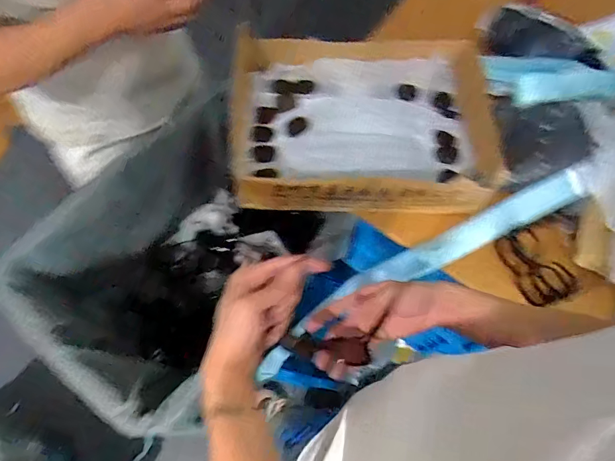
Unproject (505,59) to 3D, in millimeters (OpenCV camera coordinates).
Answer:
(392, -338, 808)

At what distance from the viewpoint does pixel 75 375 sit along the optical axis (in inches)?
26.75

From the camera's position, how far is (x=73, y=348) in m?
0.697

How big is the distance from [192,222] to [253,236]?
163mm

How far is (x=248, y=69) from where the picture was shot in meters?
0.791

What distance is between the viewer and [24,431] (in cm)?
110.2

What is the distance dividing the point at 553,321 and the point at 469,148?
39.9 centimetres

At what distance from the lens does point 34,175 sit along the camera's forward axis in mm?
1538

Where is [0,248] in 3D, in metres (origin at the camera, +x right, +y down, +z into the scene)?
(-1.150, 0.066, 1.526)

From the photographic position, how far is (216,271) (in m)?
1.049

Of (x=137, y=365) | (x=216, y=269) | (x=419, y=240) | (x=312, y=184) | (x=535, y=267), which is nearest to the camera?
(x=312, y=184)

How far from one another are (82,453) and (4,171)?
103.2 cm

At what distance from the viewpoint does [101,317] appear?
0.898m

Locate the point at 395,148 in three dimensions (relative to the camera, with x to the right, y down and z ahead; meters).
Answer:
(0.158, -0.147, 0.733)

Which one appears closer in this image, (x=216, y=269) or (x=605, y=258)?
(x=605, y=258)

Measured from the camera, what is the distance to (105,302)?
90.7 cm

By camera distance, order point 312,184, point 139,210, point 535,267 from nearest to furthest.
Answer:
point 312,184 → point 535,267 → point 139,210

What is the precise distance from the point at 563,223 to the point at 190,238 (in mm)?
805

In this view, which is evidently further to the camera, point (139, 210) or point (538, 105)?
point (139, 210)

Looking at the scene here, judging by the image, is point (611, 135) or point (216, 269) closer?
point (611, 135)

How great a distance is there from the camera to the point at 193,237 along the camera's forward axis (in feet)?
3.358

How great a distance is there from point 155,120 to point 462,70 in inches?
25.07

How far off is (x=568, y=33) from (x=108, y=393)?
43.63 inches
